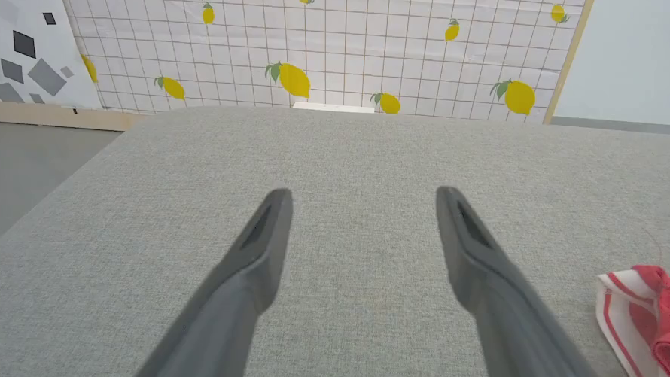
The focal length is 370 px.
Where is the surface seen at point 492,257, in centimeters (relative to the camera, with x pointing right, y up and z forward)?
(3.5, -1.5, 8.0)

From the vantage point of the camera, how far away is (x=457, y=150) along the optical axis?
1.266ft

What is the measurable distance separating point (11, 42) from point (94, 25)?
27.6 cm

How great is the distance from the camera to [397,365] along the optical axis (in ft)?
0.679

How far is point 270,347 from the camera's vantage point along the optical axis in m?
0.216

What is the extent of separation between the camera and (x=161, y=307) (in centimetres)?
23.8

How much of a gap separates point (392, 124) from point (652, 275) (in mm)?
298

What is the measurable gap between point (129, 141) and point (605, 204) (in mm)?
493

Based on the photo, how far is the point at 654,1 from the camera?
35.64 inches

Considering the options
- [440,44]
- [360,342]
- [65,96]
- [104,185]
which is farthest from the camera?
[65,96]

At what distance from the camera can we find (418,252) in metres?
0.267

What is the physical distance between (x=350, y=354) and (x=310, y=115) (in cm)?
32.1

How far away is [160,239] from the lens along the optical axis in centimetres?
28.3

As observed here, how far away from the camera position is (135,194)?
1.093ft

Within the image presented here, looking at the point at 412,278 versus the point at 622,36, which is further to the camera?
the point at 622,36

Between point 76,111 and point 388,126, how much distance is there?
1.089 m

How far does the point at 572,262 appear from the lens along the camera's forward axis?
0.844ft

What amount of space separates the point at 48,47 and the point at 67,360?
110.1 centimetres

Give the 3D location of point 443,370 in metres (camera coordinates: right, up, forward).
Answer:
(0.061, -0.101, 0.204)

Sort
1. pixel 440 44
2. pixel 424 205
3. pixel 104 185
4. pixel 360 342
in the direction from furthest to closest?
pixel 440 44, pixel 104 185, pixel 424 205, pixel 360 342

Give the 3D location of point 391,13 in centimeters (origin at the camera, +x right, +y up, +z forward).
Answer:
(13.2, 41.4, 83.8)

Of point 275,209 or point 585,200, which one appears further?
point 585,200

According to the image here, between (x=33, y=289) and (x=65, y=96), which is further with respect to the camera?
(x=65, y=96)
